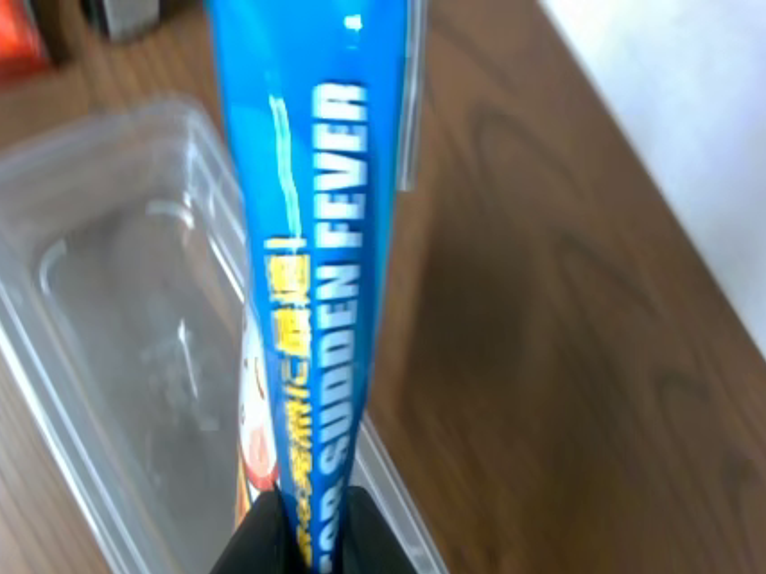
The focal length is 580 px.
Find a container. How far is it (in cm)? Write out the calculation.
Pixel: (92, 221)
Edge pixels: (53, 133), (234, 494)
Span in the image = sqrt((234 - 53)^2 + (494 - 133)^2) = 404 px
Real span ≈ 25.4 cm
Depth = focal length * real span / span in the image = 580 * 25.4 / 404 = 36.5 cm
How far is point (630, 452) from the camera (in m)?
0.42
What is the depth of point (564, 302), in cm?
42.9
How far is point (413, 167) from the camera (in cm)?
41.6
